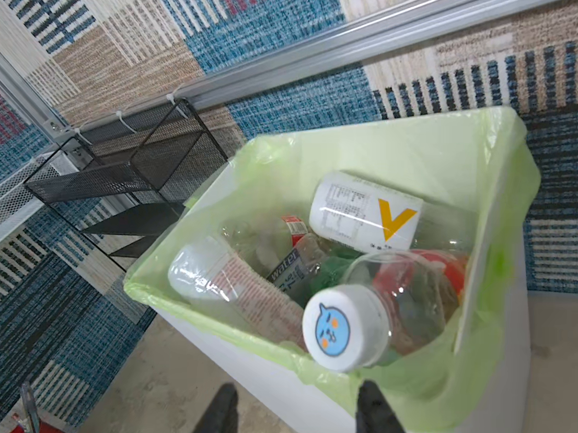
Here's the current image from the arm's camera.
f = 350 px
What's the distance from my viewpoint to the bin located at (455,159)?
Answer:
301 mm
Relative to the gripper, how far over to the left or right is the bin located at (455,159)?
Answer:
right by 132 mm
